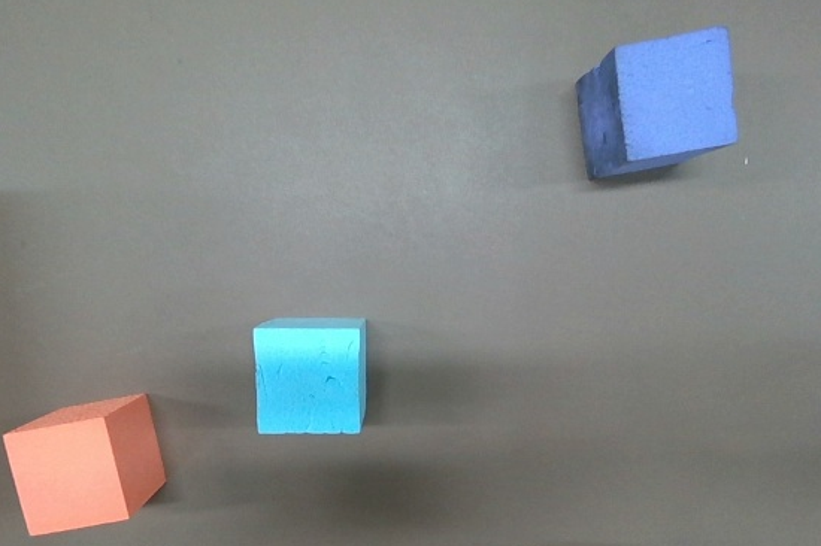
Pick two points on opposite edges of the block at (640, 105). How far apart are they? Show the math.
True span ≈ 7.9 cm
Edge pixels: (580, 116), (731, 89)
Apparent span = sqrt((731 - 580)^2 + (116 - 89)^2) = 153 px
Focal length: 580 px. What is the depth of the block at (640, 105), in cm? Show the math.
Depth = focal length * true span / apparent span = 580 * 7.9 / 153 = 29.9 cm
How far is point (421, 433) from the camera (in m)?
0.384
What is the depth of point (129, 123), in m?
0.356
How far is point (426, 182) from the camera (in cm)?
36.1
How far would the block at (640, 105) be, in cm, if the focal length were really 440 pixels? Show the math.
Depth = focal length * true span / apparent span = 440 * 7.9 / 153 = 22.7 cm
